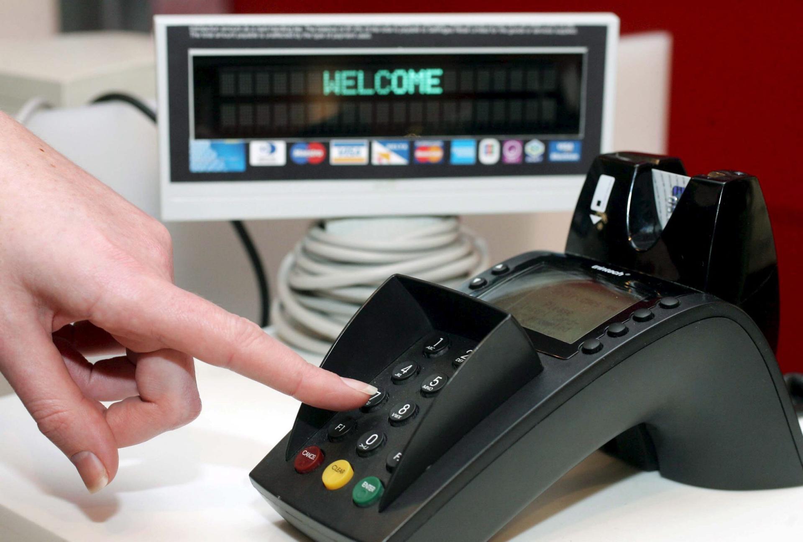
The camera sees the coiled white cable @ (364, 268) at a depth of 0.682 m.
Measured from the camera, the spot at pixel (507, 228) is 0.884 m away.
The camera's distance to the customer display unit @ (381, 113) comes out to 0.673 m.
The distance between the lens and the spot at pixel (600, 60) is 0.686 m.
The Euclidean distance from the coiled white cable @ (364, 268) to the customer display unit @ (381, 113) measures 0.086 m.
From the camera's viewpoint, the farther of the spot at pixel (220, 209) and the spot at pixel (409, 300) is the spot at pixel (220, 209).
